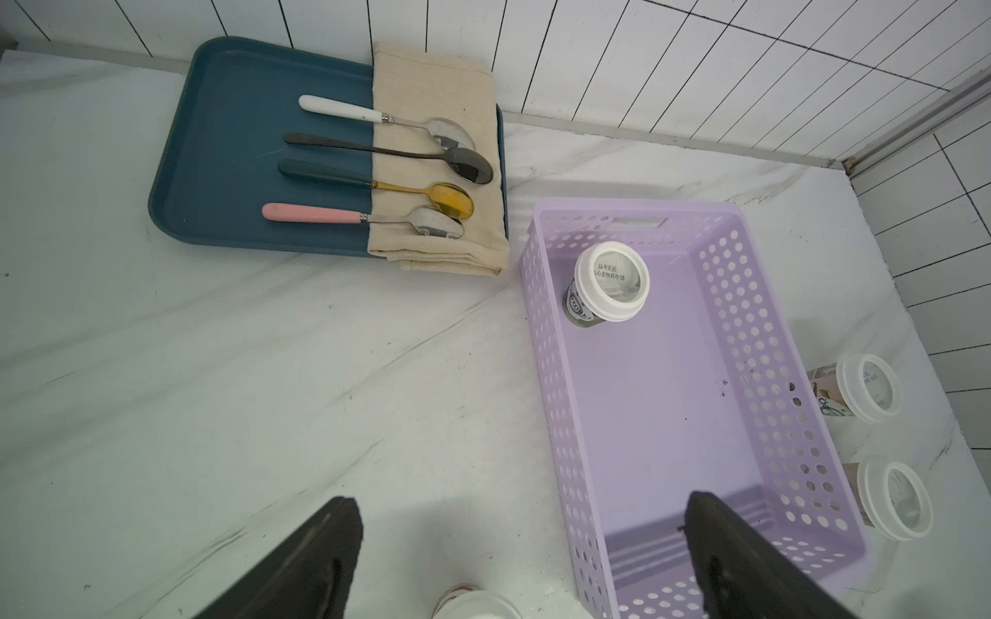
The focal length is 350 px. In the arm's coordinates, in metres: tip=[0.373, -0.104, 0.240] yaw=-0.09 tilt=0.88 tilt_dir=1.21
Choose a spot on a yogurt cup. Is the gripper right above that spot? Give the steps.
Yogurt cup: at (607, 291)
Going straight down, the gripper lands at: (430, 471)
Gap right in the image ≈ 0.140 m
Gap up in the image ≈ 0.142 m
Image right, in the arm's axes = (cos(yaw), sin(yaw)) = (cos(-0.09), sin(-0.09)) = (0.996, -0.090)
Image up, in the arm's axes = (-sin(yaw), cos(yaw)) = (0.090, 0.996)
Move = gap right × image right + gap up × image up = 0.140 × (0.996, -0.090) + 0.142 × (0.090, 0.996) = (0.152, 0.129) m
Target = tip + move = (0.373, -0.104) + (0.152, 0.129) = (0.525, 0.025) m
Distance to move = √(0.152² + 0.129²) = 0.199 m
Lined up (within 0.02 m)? 0.199 ≥ 0.02, so no
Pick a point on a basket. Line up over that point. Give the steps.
Basket: at (679, 403)
Going straight down, the gripper lands at: (430, 471)
Gap right in the image ≈ 0.262 m
Gap up in the image ≈ 0.061 m
Image right, in the arm's axes = (cos(yaw), sin(yaw)) = (cos(-0.09), sin(-0.09)) = (0.996, -0.090)
Image up, in the arm's axes = (-sin(yaw), cos(yaw)) = (0.090, 0.996)
Move = gap right × image right + gap up × image up = 0.262 × (0.996, -0.090) + 0.061 × (0.090, 0.996) = (0.266, 0.037) m
Target = tip + move = (0.373, -0.104) + (0.266, 0.037) = (0.639, -0.067) m
Distance to move = √(0.266² + 0.037²) = 0.269 m
Lined up to begin with (within 0.02 m)? 0.269 ≥ 0.02, so no
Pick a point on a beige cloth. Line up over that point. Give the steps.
Beige cloth: at (425, 86)
Going straight down, the gripper lands at: (430, 471)
Gap right in the image ≈ -0.038 m
Gap up in the image ≈ 0.368 m
Image right, in the arm's axes = (cos(yaw), sin(yaw)) = (cos(-0.09), sin(-0.09)) = (0.996, -0.090)
Image up, in the arm's axes = (-sin(yaw), cos(yaw)) = (0.090, 0.996)
Move = gap right × image right + gap up × image up = -0.038 × (0.996, -0.090) + 0.368 × (0.090, 0.996) = (-0.005, 0.370) m
Target = tip + move = (0.373, -0.104) + (-0.005, 0.370) = (0.368, 0.266) m
Distance to move = √((-0.005)² + 0.370²) = 0.370 m
Lined up to begin with (within 0.02 m)? 0.370 ≥ 0.02, so no
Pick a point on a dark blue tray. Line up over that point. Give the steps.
Dark blue tray: at (218, 177)
Going straight down, the gripper lands at: (430, 471)
Gap right in the image ≈ -0.210 m
Gap up in the image ≈ 0.235 m
Image right, in the arm's axes = (cos(yaw), sin(yaw)) = (cos(-0.09), sin(-0.09)) = (0.996, -0.090)
Image up, in the arm's axes = (-sin(yaw), cos(yaw)) = (0.090, 0.996)
Move = gap right × image right + gap up × image up = -0.210 × (0.996, -0.090) + 0.235 × (0.090, 0.996) = (-0.188, 0.253) m
Target = tip + move = (0.373, -0.104) + (-0.188, 0.253) = (0.185, 0.149) m
Distance to move = √((-0.188)² + 0.253²) = 0.315 m
Lined up to begin with (within 0.02 m)? 0.315 ≥ 0.02, so no
